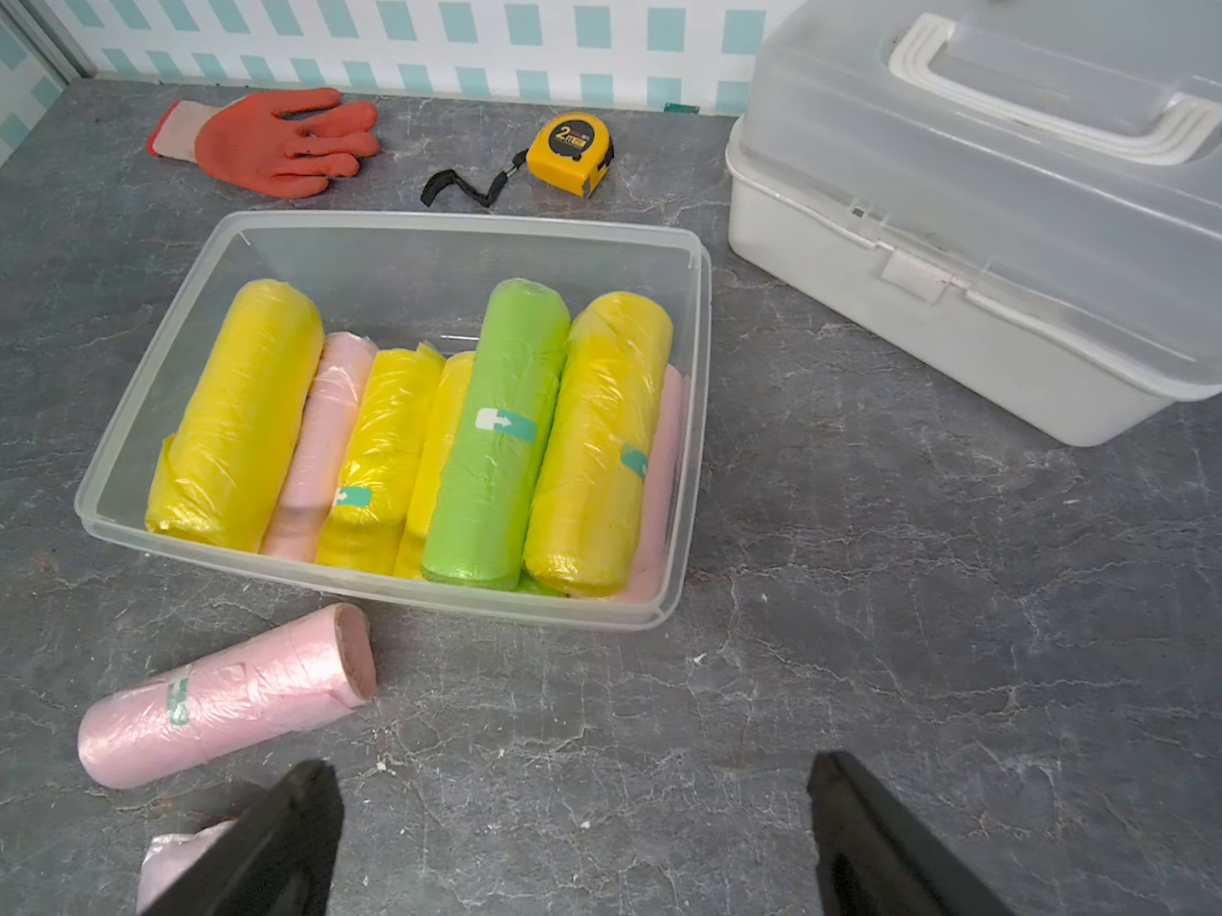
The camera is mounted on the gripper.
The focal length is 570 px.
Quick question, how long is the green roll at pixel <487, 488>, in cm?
Roughly 14.5 cm at its longest.
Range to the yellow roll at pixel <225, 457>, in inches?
Estimated at 11.3 in.
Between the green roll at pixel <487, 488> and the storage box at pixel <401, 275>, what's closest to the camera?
The green roll is nearer.
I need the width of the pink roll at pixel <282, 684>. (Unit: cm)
It measures about 4.6 cm.
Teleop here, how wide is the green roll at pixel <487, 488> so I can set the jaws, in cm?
My estimate is 4.1 cm.
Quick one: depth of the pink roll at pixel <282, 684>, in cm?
It's 28.3 cm away.
